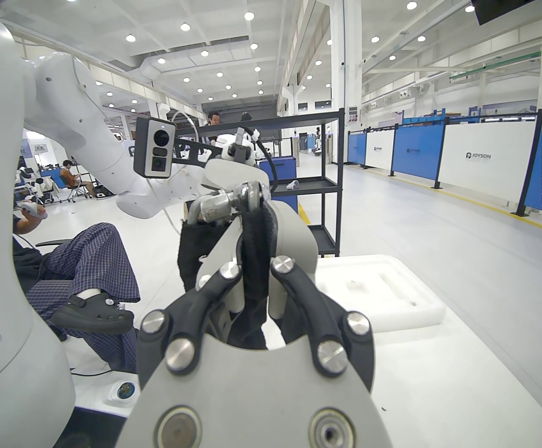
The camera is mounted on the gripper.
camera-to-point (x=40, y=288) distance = 2.0ft
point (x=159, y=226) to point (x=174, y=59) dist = 14.8ft
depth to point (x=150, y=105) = 17.4ft
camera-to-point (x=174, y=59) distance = 16.0ft
